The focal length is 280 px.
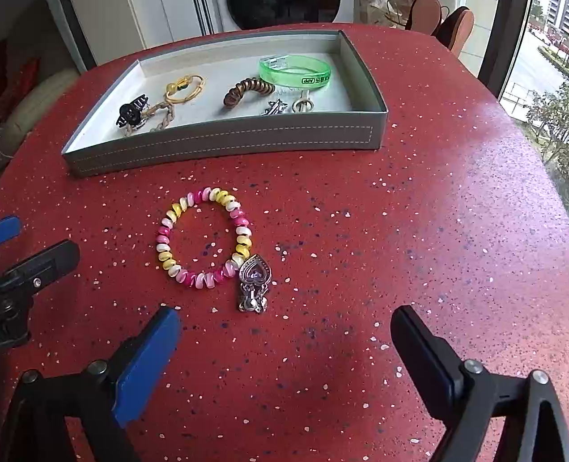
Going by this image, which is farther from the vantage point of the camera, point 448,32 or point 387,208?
point 448,32

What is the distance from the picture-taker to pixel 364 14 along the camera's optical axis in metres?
0.945

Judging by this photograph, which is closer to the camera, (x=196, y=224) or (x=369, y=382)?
(x=369, y=382)

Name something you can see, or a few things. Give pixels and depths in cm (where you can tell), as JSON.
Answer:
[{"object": "spiral hair tie", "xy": [245, 86]}, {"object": "red speckled table", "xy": [447, 179], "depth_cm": 18.4}, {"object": "beaded bracelet", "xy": [202, 236]}, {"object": "silver heart charm", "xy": [253, 282], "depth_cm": 14.8}, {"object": "green bangle", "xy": [295, 73]}, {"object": "grey tray", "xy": [223, 143], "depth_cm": 19.8}]

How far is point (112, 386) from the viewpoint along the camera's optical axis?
57 millimetres

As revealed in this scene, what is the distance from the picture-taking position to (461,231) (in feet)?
0.523

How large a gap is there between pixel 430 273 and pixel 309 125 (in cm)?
12.7

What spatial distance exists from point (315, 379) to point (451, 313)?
0.282 ft

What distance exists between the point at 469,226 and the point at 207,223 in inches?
7.07

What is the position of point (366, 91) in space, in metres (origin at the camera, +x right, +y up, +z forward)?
(0.073, 0.124, 0.215)

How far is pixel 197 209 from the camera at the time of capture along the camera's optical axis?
185 mm

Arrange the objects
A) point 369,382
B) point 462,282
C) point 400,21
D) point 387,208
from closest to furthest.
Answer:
point 369,382 → point 462,282 → point 387,208 → point 400,21

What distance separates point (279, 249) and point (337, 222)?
40mm

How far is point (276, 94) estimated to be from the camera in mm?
247

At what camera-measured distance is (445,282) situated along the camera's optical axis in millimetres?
143

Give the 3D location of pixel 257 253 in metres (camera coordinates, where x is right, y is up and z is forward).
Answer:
(-0.016, -0.013, 0.163)

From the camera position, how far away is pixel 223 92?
260 millimetres

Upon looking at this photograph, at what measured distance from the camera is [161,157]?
0.206m
